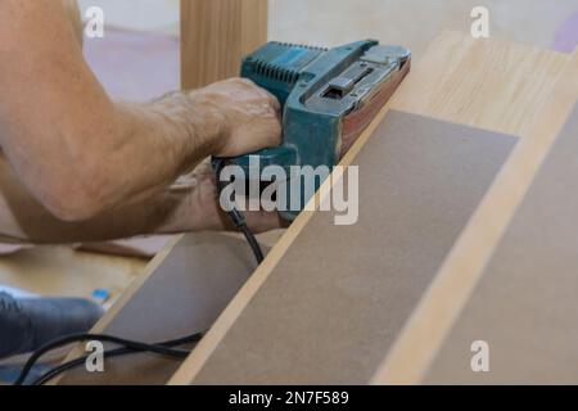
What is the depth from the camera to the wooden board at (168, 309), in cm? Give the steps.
Edge pixels: (56, 382), (243, 237)
Physical size parallel to the image plane ≈ 32.2 cm
Size in pixels = √((243 − 56)² + (382 − 237)²) = 237 px
Focal length ≈ 1590 px
Distance from the camera = focal length × physical size / size in pixels = 1590 × 32.2 / 237 = 216.0 cm
